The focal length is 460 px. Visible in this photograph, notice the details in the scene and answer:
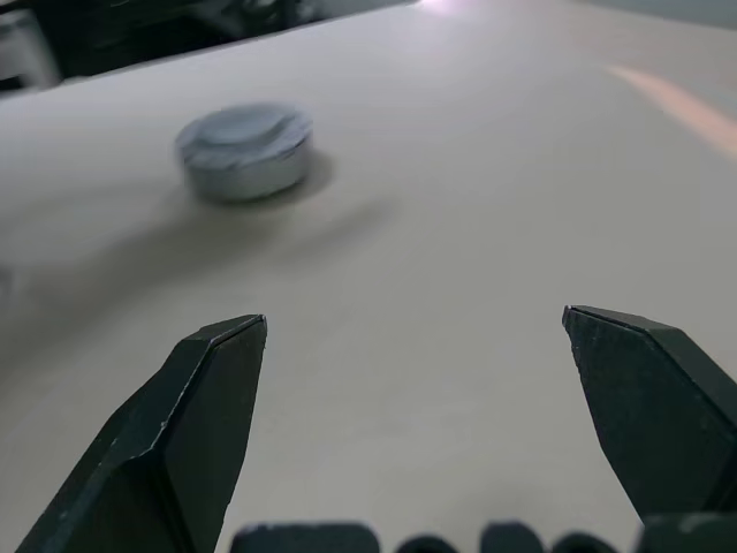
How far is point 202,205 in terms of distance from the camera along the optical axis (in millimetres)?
292

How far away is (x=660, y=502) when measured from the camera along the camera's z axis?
71 mm

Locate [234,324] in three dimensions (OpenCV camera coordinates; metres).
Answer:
(-0.027, 0.010, 0.095)

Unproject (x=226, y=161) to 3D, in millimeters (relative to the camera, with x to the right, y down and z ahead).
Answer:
(-83, -70, 277)

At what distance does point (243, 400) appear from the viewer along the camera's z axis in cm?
8.6

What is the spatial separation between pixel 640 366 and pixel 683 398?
1.0 cm

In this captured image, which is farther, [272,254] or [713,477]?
[272,254]

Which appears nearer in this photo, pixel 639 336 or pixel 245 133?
pixel 639 336

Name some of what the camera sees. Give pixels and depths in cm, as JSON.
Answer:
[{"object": "lid", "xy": [243, 126], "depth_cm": 29.5}, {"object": "motor housing", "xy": [248, 175], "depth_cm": 28.0}]

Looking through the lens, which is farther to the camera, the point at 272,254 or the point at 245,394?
the point at 272,254

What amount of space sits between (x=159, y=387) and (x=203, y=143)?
9.88 inches

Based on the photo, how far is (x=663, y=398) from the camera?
70 millimetres

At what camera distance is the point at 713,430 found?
61mm

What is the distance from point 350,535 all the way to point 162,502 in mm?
26

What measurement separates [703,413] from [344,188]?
253 millimetres

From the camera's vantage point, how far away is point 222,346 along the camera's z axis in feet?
0.253

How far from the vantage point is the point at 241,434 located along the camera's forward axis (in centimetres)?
8.3

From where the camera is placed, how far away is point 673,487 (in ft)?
0.223
